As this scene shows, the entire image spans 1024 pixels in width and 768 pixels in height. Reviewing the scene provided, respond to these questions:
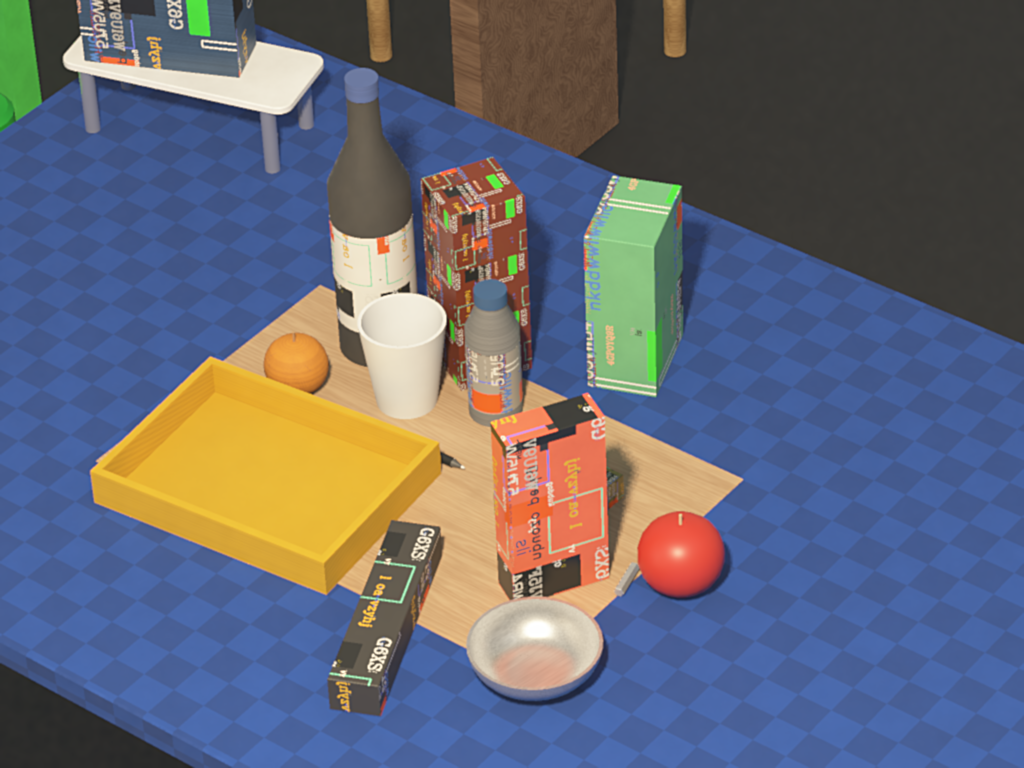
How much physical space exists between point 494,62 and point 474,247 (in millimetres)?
1192

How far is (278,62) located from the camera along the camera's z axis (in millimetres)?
3978

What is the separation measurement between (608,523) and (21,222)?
0.734 metres

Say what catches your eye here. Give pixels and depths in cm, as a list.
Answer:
- cup [403,352]: 360.8 cm
- box [474,251]: 360.8 cm

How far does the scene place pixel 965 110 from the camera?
5.061 meters

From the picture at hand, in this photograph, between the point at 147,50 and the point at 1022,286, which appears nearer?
the point at 147,50

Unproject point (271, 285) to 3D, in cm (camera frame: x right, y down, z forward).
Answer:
(-22.9, -9.4, 383.4)

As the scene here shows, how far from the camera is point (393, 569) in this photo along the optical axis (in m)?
3.458

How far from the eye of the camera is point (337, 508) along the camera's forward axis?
3573mm

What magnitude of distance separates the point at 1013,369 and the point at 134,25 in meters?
0.933

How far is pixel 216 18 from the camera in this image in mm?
3918

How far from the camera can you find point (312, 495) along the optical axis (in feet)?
11.772

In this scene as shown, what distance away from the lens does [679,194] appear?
364.1cm

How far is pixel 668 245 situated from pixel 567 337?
0.175 metres

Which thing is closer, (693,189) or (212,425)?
(212,425)

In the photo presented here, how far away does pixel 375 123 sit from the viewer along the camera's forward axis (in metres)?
3.588

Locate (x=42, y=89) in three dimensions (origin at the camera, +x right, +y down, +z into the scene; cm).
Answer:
(-60.4, -37.9, 516.7)

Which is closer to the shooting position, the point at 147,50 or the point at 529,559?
the point at 529,559
